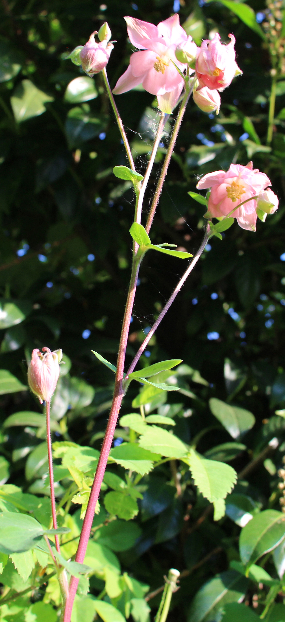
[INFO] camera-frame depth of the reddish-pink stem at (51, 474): 292 millimetres
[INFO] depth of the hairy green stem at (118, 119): 319 millimetres
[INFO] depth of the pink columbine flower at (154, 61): 342 millimetres
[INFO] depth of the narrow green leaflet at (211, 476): 385 millimetres
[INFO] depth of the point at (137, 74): 347 millimetres
